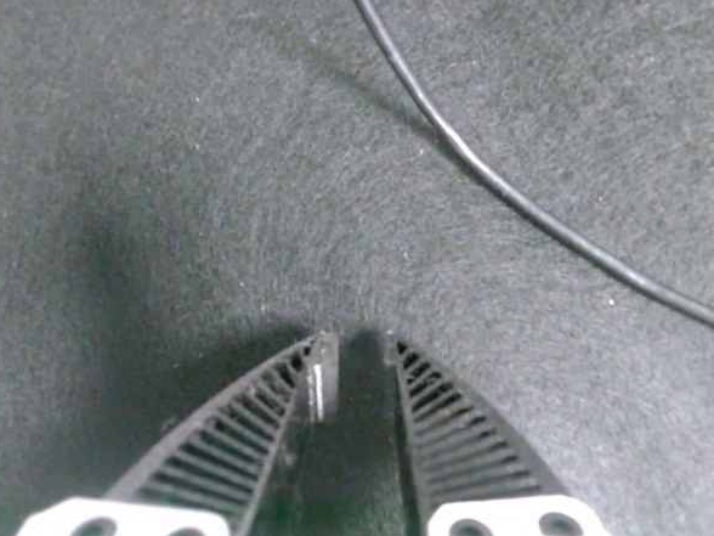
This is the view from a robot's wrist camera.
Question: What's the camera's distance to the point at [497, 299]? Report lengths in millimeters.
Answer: 144 mm

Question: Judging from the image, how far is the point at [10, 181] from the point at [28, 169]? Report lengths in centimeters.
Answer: 0.7 cm

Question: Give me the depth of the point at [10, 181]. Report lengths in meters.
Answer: 0.177 m

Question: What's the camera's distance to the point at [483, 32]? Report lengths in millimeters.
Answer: 154 mm

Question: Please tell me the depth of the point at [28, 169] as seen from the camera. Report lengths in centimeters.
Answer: 17.6 cm

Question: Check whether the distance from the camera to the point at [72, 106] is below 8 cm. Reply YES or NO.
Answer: NO

